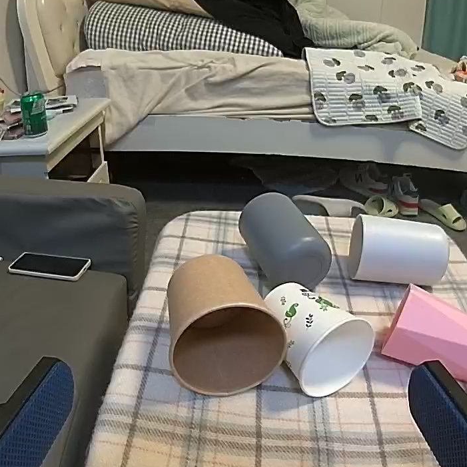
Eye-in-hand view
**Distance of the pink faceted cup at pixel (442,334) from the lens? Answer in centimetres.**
30.3 cm

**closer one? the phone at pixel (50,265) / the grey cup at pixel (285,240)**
The grey cup

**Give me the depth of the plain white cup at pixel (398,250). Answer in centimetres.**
40.3 cm

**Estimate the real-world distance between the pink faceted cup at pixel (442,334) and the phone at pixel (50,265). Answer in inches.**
27.9 in

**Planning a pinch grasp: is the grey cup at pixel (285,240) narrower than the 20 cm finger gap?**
Yes

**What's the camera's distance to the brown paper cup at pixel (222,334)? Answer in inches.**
14.4 in

